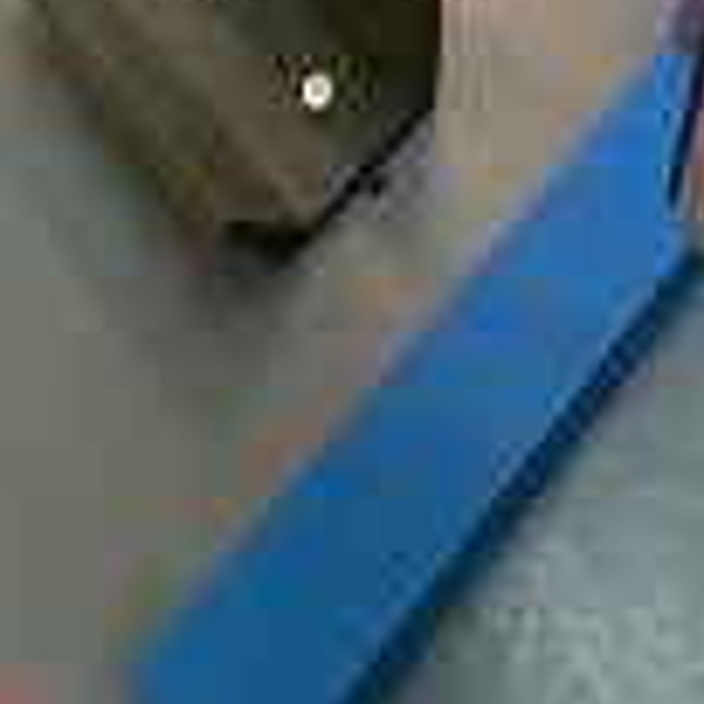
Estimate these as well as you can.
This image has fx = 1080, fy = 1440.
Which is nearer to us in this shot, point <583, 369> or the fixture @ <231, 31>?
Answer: Point <583, 369>.
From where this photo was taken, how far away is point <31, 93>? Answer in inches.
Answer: About 14.1 in.
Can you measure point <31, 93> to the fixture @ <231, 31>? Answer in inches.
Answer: About 2.7 in.
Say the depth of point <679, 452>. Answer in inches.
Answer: About 12.0 in.
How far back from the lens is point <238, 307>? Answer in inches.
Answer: About 12.9 in.
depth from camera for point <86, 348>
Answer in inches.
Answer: About 12.8 in.
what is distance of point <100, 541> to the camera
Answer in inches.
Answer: About 12.0 in.
